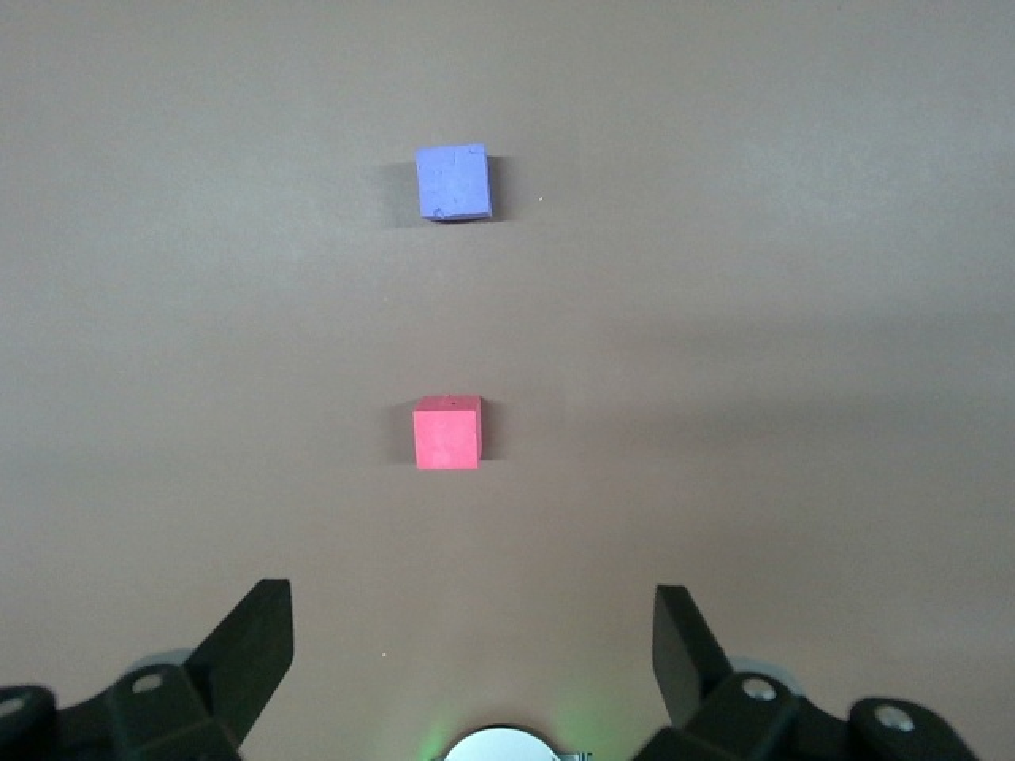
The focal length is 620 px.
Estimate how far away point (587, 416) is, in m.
0.643
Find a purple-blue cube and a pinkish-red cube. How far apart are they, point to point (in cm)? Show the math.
Purple-blue cube: pixel (455, 181), depth ≈ 53.8 cm
Pinkish-red cube: pixel (446, 433), depth ≈ 58.8 cm
Offset across the image ≈ 22.5 cm
Depth offset = 58.8 - 53.8 = 5.0 cm
Distance = √(offset across the image² + depth offset²) = √(22.5² + 5.0²) = 23.0 cm
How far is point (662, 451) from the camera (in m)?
0.650
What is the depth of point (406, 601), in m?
0.690
